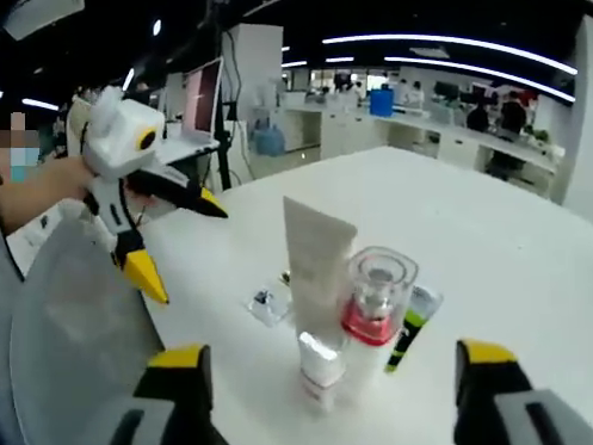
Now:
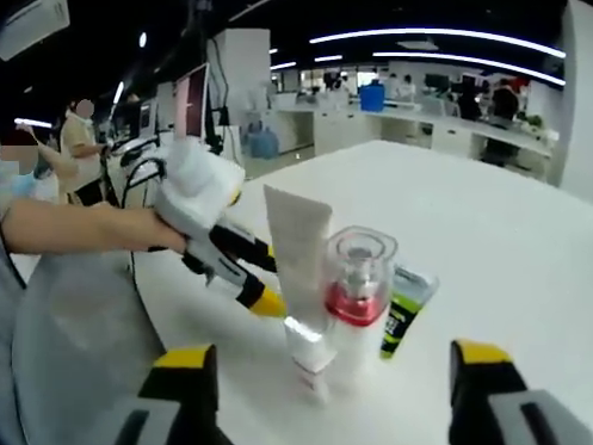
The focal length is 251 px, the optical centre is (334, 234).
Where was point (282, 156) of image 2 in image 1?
[288, 155]
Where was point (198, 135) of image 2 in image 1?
[208, 130]
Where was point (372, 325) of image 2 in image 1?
[385, 344]
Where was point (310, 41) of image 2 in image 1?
[323, 41]
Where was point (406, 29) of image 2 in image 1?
[419, 35]
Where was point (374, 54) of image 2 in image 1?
[385, 58]
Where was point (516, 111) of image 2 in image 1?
[523, 125]
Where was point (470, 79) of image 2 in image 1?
[480, 89]
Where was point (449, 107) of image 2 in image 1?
[457, 117]
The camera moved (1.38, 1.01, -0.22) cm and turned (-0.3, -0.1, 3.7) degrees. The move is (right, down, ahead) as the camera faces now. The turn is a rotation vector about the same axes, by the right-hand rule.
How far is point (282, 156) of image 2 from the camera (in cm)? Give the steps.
In image 1: (288, 155)
Lens distortion: small
Corrected for the turn = (288, 155) rotated by (0.3, 0.1, -3.7) degrees = (283, 157)
Parallax in x = 283 - 282 = 1 px, too small to triangulate
Depth ≈ 355.7 cm
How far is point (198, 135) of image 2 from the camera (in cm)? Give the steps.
In image 1: (208, 130)
Lens distortion: too large to triangulate
Depth ≈ 58.3 cm
